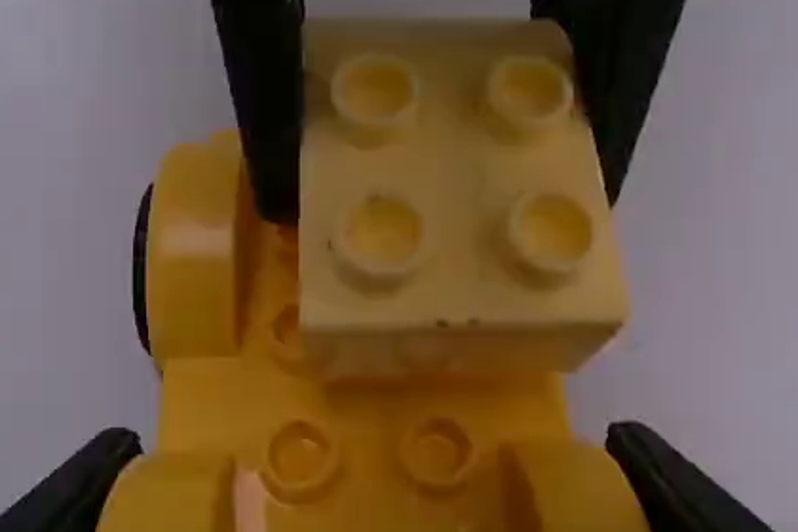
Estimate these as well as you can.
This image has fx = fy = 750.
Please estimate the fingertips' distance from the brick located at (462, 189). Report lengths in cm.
4.1 cm
